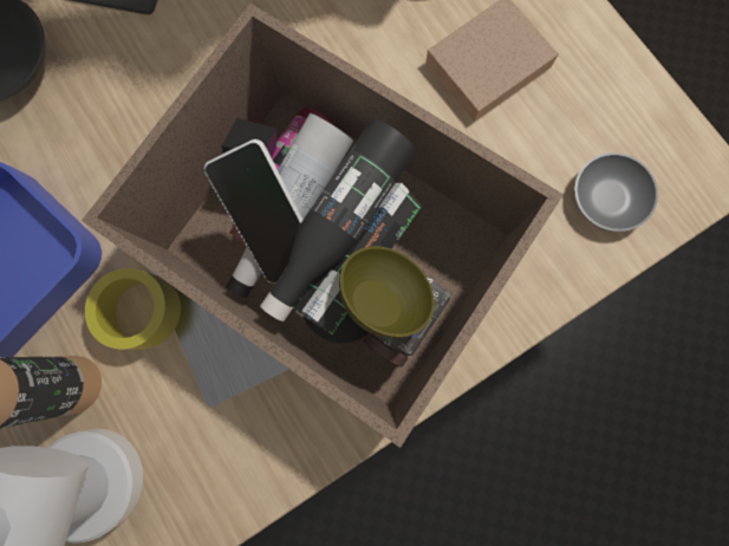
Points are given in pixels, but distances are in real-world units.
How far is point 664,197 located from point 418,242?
0.341 meters

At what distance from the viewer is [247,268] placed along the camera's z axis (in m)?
0.592

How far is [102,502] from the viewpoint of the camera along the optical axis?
23.53 inches

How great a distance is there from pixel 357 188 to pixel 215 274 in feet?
0.900

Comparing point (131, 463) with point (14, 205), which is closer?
point (131, 463)

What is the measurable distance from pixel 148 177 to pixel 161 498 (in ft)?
1.326

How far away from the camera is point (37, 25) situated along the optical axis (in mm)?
717

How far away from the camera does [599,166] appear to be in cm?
66.1

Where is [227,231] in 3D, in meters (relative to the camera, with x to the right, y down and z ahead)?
(-0.190, -0.058, 0.681)

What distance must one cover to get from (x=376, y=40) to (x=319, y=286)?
1.326ft

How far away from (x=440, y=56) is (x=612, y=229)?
1.081ft

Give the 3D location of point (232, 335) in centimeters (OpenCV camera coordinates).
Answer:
(-17.8, 8.3, 66.1)

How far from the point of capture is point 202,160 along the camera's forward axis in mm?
626

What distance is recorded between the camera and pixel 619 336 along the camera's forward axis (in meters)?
1.286

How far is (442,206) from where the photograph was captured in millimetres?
673

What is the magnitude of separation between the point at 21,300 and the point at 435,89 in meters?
0.648

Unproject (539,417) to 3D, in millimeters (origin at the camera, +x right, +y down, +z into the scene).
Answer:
(452, 374, 1264)

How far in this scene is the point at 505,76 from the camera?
2.190 ft

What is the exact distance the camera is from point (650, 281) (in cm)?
130.5
